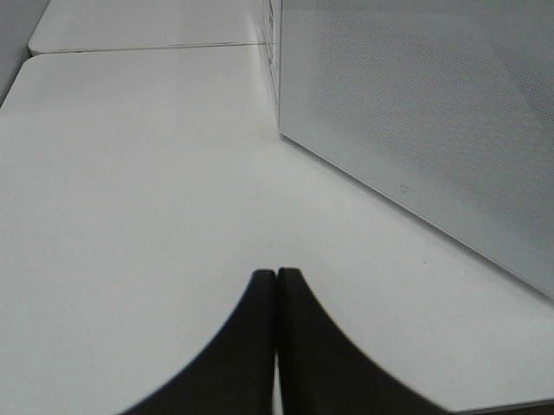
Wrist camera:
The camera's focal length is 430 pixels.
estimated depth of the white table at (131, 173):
20 in
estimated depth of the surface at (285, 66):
18 in
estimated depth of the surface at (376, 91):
15 in
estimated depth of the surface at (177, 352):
14 in
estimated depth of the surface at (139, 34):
29 in
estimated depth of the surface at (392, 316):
15 in
